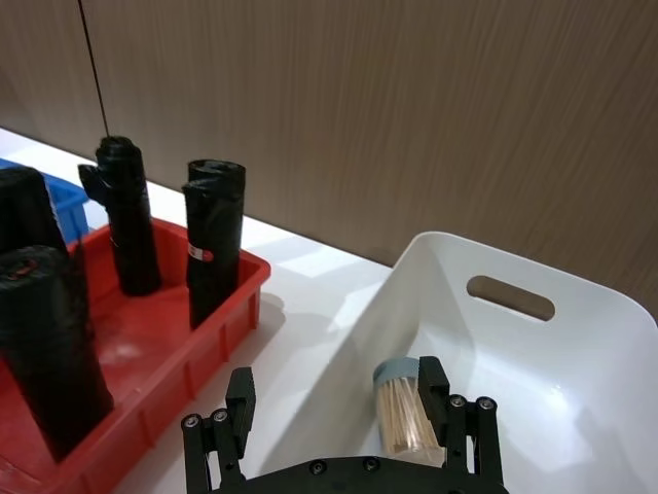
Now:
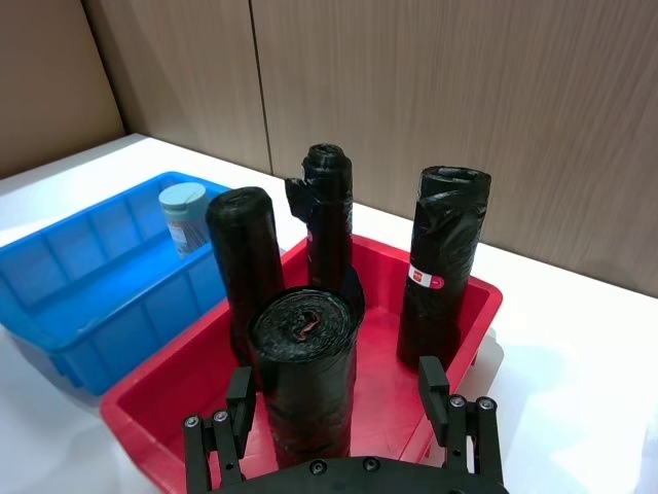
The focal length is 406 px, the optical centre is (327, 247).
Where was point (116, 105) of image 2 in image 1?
out of view
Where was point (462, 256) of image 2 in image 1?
[224, 234]
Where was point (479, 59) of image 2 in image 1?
[276, 76]
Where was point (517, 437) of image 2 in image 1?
[277, 382]
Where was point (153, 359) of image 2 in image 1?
out of view
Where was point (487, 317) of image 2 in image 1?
[252, 285]
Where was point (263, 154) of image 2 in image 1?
hidden
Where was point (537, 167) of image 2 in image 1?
[327, 169]
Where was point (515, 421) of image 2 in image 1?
[279, 370]
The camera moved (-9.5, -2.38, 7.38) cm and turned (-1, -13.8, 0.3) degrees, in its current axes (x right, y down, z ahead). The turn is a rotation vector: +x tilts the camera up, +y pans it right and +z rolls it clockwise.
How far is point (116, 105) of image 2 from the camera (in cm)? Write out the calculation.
Same point in image 1: out of view, so can't triangulate
Estimated depth ≈ 79.4 cm
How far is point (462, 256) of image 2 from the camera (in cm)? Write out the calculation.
Same point in image 1: (224, 234)
Lens distortion: small
With the camera's turn undone = (224, 234) rotated by (1, 13.8, -0.3) degrees = (324, 228)
Parallax in x = 324 − 462 = -138 px
Pixels from centre = 324 − 327 = -3 px
Depth = (focal length × move right − pixels from centre × move ahead) ÷ parallax = (406 × (-9.5) − (-3) × 7.38) ÷ (-138) = (-3857 − (-22.14)) ÷ (-138) = -3834.86 ÷ (-138) = 27.8 cm
